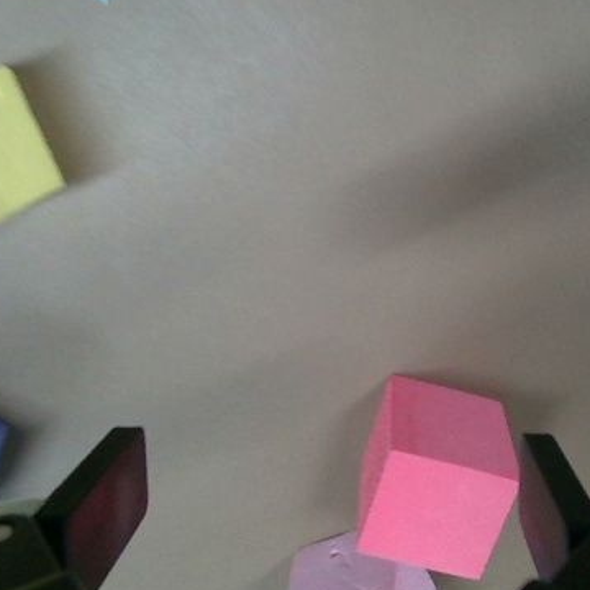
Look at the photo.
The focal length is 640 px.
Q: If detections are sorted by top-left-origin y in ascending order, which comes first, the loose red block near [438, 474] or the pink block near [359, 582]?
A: The loose red block
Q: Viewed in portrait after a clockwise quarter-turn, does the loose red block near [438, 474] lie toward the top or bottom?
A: Bottom
